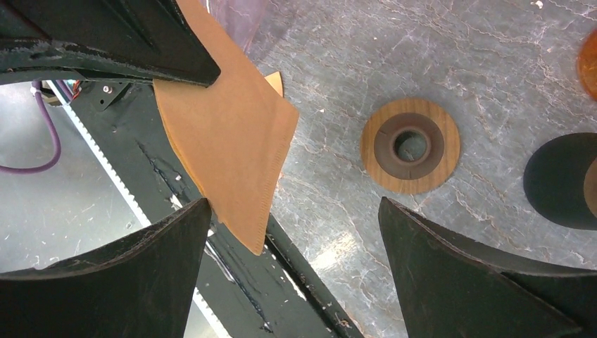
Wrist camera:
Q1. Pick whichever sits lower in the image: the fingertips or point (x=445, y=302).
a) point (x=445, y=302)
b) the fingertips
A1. a

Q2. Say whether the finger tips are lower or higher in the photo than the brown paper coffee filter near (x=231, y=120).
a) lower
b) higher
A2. a

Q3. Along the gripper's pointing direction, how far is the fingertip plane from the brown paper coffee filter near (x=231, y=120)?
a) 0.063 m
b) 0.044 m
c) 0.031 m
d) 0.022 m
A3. b

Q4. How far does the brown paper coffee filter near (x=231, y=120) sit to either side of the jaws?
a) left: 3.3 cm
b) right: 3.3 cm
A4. a

